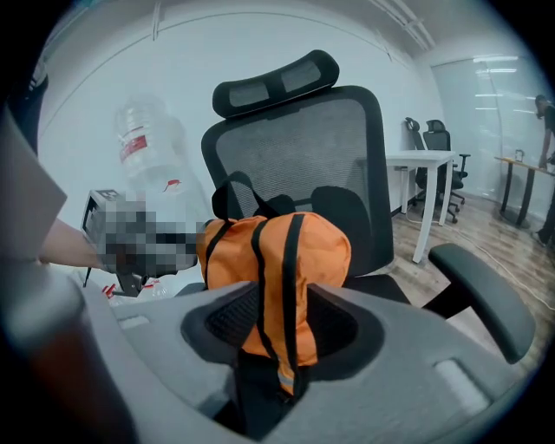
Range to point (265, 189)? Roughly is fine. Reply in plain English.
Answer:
The camera is 14 inches from point (265, 189).
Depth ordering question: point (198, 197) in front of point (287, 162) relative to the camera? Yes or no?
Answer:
no
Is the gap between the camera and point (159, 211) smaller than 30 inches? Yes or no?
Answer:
yes
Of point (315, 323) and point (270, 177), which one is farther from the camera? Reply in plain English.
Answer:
My answer is point (270, 177).
